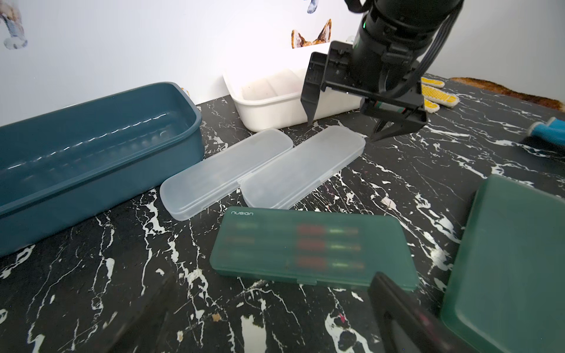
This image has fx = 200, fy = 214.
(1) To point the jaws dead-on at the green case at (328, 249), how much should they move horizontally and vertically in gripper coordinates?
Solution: The alignment correction needed for the green case at (328, 249) in gripper coordinates is 5.3 cm right and 6.9 cm down.
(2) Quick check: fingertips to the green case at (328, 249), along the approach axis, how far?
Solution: The forward offset of the green case at (328, 249) from the gripper's fingertips along the approach axis is 8.4 cm.
